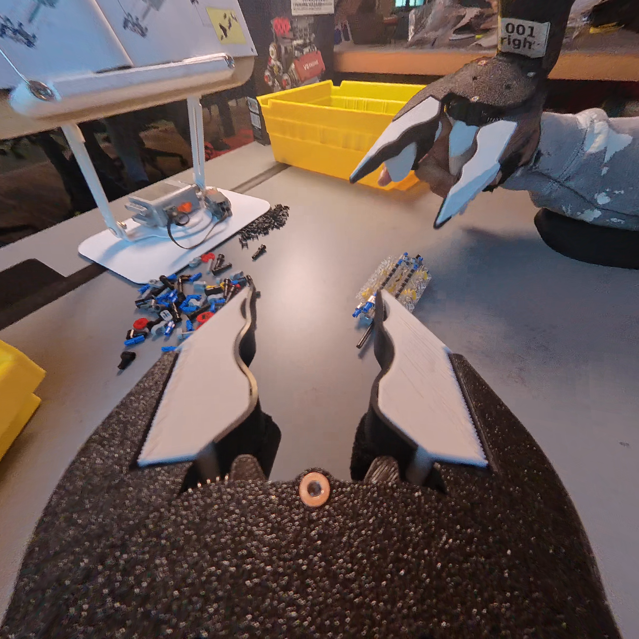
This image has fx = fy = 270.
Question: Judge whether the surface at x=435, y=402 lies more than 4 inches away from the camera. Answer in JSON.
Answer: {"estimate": false}

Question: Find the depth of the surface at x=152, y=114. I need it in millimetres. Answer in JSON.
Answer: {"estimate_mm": 1827}

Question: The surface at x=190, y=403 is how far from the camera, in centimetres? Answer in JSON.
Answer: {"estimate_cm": 7}

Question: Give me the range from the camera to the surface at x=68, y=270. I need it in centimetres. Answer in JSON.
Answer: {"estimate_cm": 32}

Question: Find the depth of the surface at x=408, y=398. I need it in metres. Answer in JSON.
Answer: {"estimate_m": 0.08}

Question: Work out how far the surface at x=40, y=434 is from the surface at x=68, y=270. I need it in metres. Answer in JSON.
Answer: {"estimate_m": 0.22}

